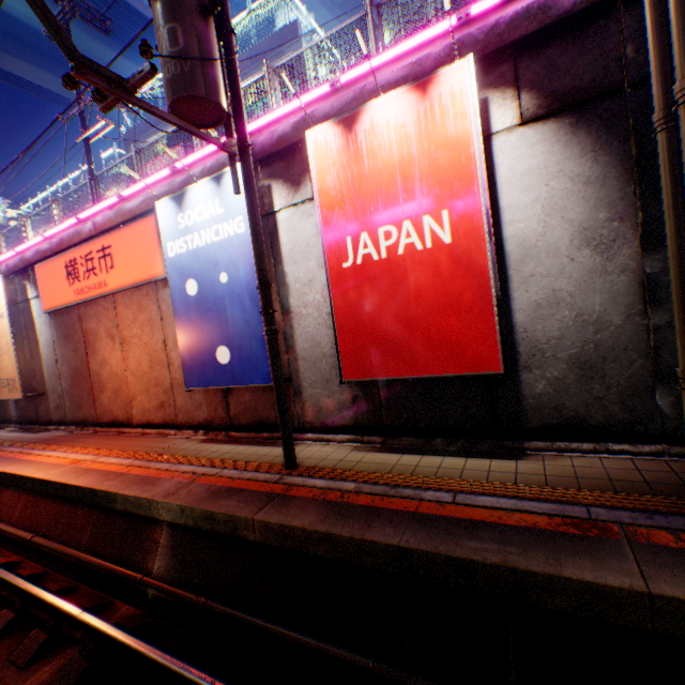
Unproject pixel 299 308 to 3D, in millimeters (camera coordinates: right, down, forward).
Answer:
(-907, -705, 7164)

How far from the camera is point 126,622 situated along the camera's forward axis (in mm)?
4395

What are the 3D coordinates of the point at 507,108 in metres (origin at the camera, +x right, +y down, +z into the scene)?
(2.43, -3.44, 5.03)

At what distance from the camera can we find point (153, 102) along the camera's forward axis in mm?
40875

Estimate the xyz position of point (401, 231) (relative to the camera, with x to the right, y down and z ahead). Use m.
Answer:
(0.92, -1.72, 5.31)

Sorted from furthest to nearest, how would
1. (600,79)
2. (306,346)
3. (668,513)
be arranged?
(306,346) → (600,79) → (668,513)

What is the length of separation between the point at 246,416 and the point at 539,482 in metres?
6.12

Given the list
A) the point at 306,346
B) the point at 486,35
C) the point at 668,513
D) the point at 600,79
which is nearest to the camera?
the point at 668,513

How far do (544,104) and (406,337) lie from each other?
3805 mm

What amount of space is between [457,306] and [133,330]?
915cm

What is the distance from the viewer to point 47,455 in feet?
29.8

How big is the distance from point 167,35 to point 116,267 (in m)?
6.90

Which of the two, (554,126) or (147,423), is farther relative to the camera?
(147,423)

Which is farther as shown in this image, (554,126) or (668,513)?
(554,126)

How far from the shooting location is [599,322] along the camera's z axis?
4.83 metres

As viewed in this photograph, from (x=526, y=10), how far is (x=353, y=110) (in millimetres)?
2596

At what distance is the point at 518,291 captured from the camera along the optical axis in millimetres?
5273

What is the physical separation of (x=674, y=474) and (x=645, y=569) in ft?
6.53

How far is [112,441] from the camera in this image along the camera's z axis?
9.56 metres

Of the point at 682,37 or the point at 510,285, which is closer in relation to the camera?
the point at 682,37

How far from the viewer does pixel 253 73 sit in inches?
786

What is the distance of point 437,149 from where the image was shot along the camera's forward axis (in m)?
4.95

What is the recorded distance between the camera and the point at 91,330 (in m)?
10.9
